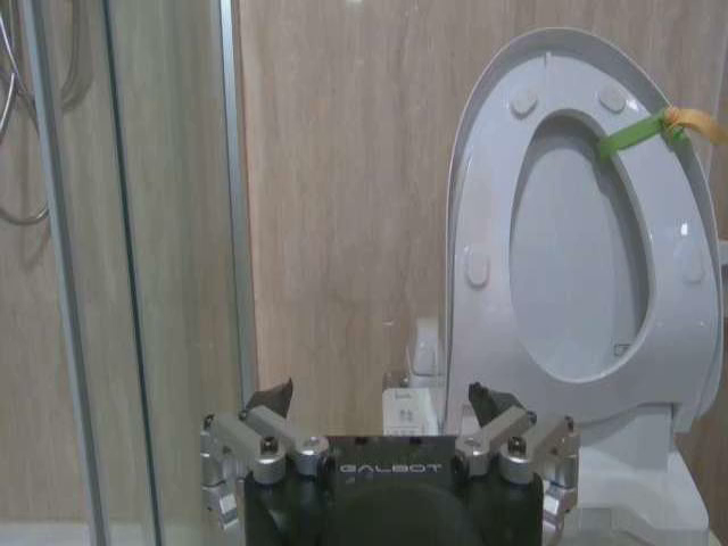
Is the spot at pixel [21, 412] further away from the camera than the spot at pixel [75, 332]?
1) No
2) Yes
2
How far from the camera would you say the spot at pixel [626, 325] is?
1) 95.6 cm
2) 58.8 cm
2
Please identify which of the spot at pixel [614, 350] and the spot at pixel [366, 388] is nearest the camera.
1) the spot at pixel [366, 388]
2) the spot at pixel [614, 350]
2
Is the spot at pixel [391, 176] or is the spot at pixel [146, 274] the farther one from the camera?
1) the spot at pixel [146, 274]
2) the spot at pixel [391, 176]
2
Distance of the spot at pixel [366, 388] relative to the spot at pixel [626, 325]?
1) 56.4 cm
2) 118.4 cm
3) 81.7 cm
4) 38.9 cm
1
